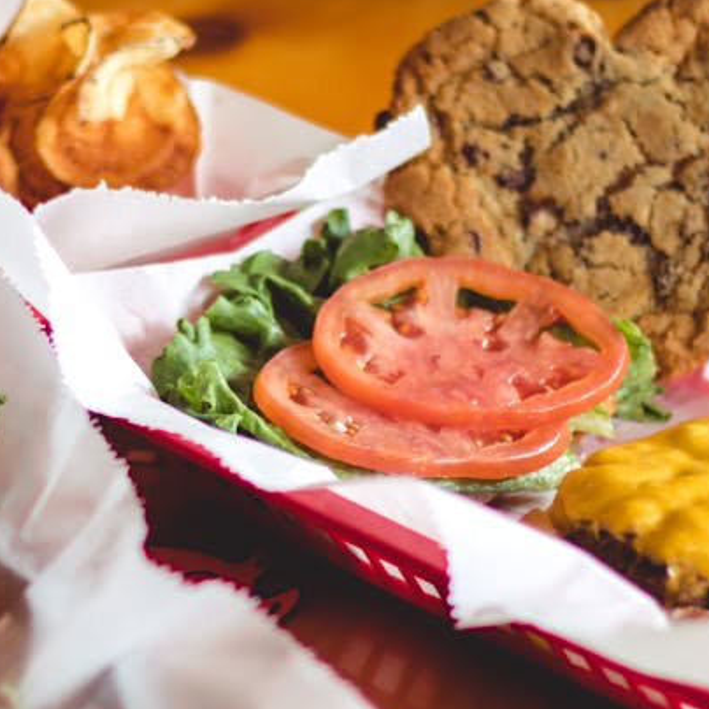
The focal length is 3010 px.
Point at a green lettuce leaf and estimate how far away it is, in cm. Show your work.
Pixel: (286, 315)
Edges: (178, 323), (657, 399)
Span in pixels = √((657 - 178)² + (399 - 323)²) = 485 px
Actual span ≈ 12.1 cm
Distance from the camera = focal length × actual span / span in pixels = 3010 × 12.1 / 485 = 75.1 cm
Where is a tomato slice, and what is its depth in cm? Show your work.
Pixel: (469, 344)
Edges: (318, 329), (625, 362)
Span in pixels = √((625 - 318)² + (362 - 329)²) = 309 px
Actual span ≈ 7.6 cm
Distance from the camera = focal length × actual span / span in pixels = 3010 × 7.6 / 309 = 74.0 cm
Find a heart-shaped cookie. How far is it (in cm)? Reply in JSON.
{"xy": [630, 155], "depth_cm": 76.8}
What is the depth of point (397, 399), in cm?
71.8
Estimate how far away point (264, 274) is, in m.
0.758
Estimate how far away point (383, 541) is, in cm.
67.0
